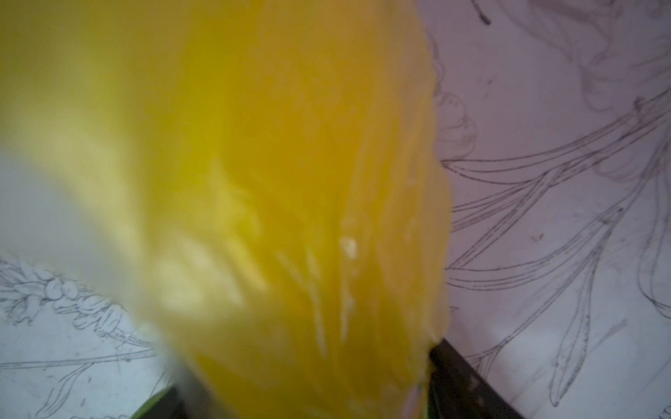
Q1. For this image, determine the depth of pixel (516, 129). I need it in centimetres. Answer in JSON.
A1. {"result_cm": 9.1}

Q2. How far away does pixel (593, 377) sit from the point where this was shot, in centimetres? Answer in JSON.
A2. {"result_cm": 11.6}

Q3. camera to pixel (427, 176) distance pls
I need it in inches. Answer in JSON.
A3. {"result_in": 3.7}

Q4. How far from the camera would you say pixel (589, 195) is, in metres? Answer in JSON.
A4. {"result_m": 0.097}

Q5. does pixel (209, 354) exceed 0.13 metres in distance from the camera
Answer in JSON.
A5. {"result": false}

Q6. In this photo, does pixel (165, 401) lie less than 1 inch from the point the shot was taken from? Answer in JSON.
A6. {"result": false}

